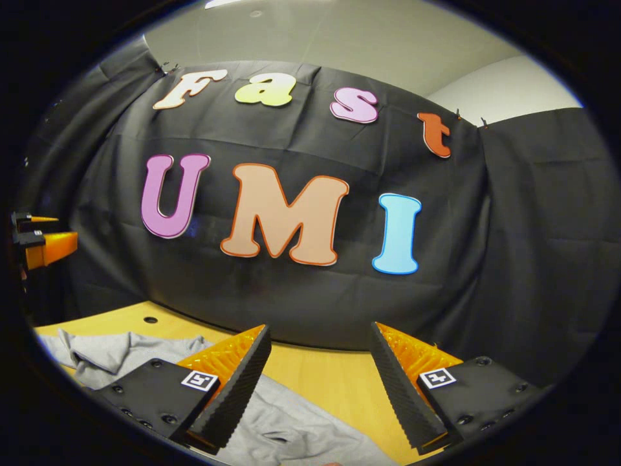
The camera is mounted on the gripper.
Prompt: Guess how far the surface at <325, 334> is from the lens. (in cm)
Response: Approximately 62.3 cm

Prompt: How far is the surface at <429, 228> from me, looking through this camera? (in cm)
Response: Approximately 68.2 cm

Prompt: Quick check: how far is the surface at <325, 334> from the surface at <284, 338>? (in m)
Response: Approximately 0.143 m

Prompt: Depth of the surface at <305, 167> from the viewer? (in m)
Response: Approximately 0.665 m

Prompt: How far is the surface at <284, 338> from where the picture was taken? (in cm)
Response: Approximately 62.9 cm

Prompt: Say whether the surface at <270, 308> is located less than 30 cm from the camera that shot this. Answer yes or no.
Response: No

